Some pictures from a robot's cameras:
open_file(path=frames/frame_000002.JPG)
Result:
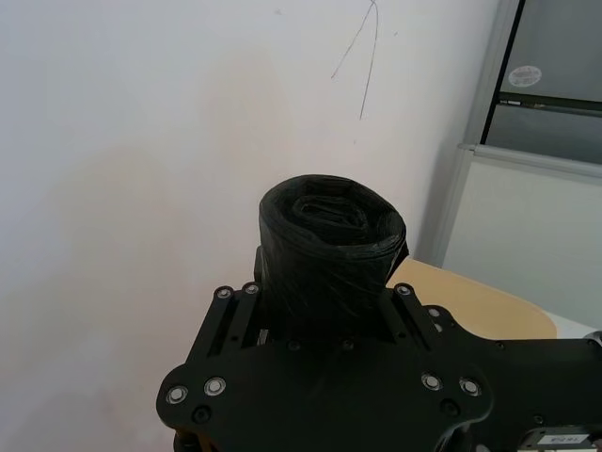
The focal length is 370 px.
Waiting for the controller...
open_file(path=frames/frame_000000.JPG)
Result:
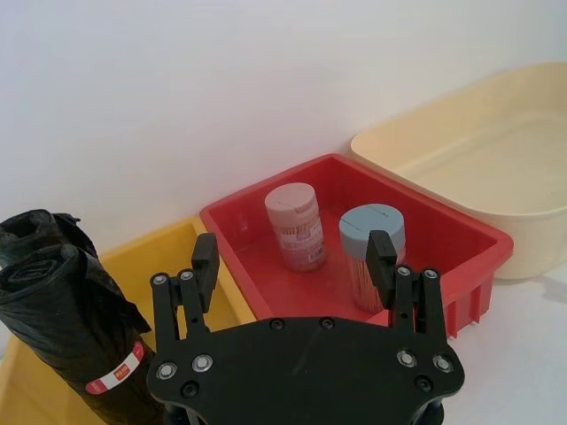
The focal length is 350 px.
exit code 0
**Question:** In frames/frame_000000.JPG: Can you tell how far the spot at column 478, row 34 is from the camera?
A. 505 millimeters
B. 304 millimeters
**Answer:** A

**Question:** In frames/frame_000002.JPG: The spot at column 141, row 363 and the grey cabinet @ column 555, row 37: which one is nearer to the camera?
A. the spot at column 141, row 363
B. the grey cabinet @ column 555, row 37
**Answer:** A

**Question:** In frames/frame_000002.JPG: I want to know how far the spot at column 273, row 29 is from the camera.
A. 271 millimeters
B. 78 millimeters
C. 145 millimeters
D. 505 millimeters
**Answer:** A

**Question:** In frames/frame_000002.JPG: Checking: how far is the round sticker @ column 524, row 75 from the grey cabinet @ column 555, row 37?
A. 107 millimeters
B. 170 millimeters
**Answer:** A

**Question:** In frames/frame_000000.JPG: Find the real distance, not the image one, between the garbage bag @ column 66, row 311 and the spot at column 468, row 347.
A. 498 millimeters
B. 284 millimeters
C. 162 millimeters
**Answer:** B

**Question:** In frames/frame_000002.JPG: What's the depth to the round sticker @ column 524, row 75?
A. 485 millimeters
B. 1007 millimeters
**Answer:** B

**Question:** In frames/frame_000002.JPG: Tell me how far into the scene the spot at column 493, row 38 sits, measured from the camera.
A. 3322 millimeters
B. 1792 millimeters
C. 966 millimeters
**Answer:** C

